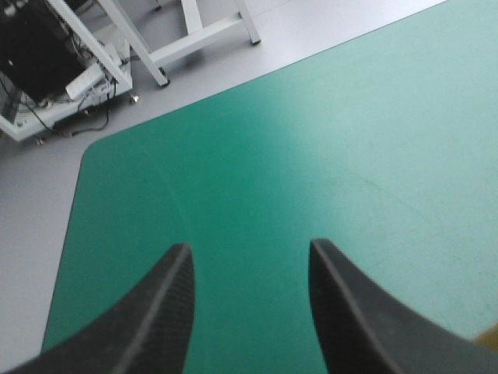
Q1. Looking down from my wrist, is the box @ (x=489, y=339) off to my left? Return a boolean.
A1. False

Q2. If the gripper moves 200 millimeters in the direction it points, is it still short of the box @ (x=489, y=339), or not? Return a boolean.
A2. False

